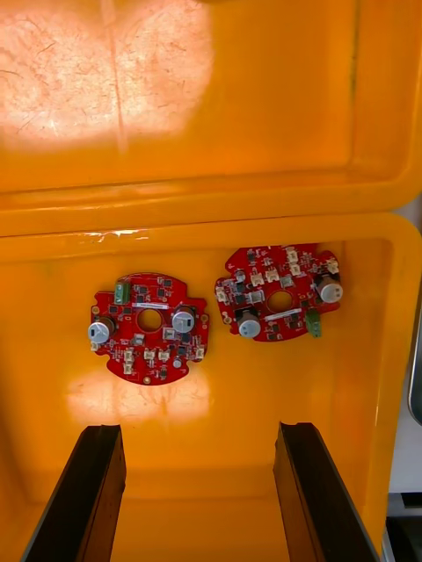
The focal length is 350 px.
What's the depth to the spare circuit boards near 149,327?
Approx. 27.2cm
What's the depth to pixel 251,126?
Approx. 22.8cm
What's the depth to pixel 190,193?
Approx. 18.7cm
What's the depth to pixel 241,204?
Approx. 18.2cm
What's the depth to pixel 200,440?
Approx. 31.3cm
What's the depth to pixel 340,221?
Approx. 18.2cm
